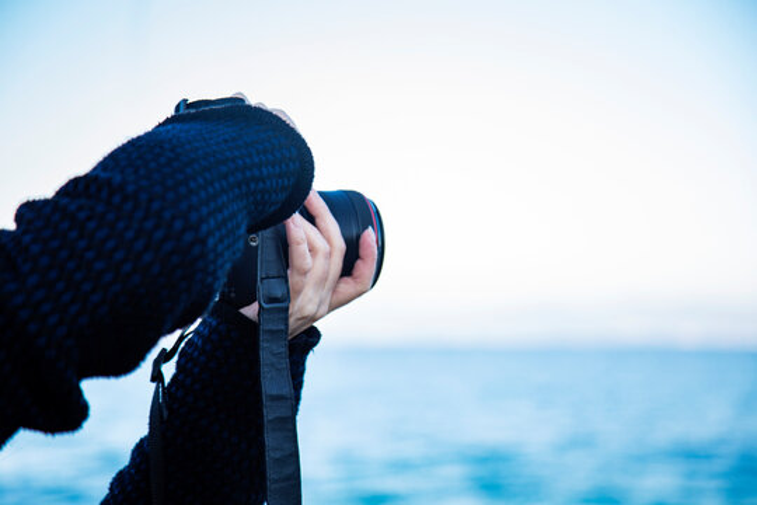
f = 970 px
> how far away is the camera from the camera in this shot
Around 92.3 centimeters.
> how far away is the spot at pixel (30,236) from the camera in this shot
Around 57.7 centimeters.
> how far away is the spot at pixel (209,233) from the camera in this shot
Around 60.2 centimeters.
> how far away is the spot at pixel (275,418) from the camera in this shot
Around 78.5 centimeters.
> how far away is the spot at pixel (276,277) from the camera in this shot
Around 80.9 centimeters.
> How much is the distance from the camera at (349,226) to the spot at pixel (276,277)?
Around 13.5 centimeters.
